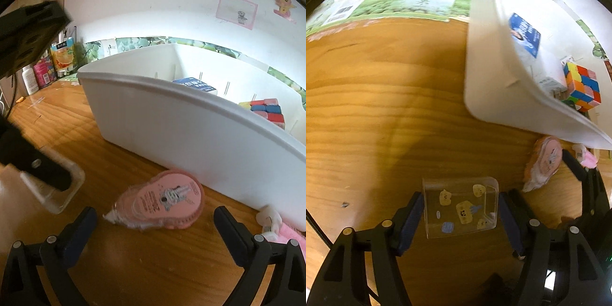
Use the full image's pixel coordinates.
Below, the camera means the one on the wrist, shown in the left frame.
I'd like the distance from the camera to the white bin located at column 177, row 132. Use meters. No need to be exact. about 0.10m
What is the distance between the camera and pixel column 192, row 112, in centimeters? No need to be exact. about 8cm
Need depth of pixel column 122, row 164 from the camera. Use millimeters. about 144mm
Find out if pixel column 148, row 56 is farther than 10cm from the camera yes
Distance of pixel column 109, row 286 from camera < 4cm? no
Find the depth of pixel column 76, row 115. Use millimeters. about 206mm
